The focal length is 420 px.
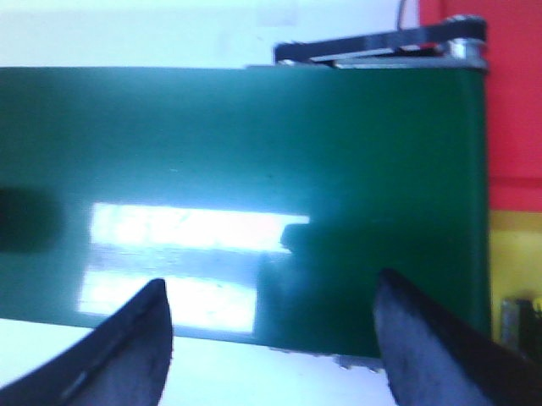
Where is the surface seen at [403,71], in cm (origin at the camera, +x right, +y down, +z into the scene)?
(7.2, -6.5, 22.4)

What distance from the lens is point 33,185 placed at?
24.2 cm

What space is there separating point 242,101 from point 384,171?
0.282ft

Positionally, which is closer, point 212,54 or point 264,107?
point 264,107

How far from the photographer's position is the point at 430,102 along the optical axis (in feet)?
0.726

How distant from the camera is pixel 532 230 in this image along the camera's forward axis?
270mm

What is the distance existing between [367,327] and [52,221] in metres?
0.183

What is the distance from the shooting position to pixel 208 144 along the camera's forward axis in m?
0.233

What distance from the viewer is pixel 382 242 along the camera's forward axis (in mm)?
217

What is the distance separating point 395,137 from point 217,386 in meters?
0.203

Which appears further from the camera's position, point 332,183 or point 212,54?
point 212,54

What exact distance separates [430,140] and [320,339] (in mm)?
118

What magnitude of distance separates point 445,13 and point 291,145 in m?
0.164

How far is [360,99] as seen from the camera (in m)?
0.226

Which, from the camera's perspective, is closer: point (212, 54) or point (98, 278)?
point (98, 278)

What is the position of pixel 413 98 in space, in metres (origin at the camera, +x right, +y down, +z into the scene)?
(0.077, -0.050, 0.222)

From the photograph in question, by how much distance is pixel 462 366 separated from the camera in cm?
7.0

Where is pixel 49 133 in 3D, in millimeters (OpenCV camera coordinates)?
(-127, -35, 244)

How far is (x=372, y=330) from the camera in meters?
0.213

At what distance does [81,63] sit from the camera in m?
0.325

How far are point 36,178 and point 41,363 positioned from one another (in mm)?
149
